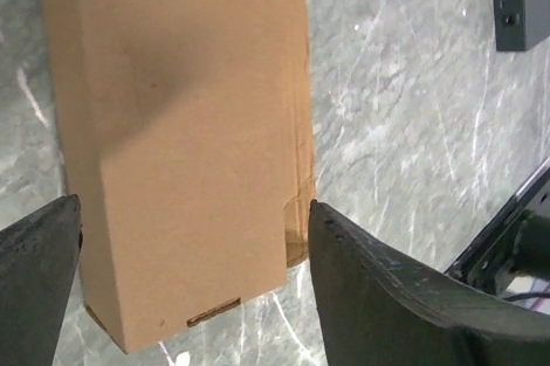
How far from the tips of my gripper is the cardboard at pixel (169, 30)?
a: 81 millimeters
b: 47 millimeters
a
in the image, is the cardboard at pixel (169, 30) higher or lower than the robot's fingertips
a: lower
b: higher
b
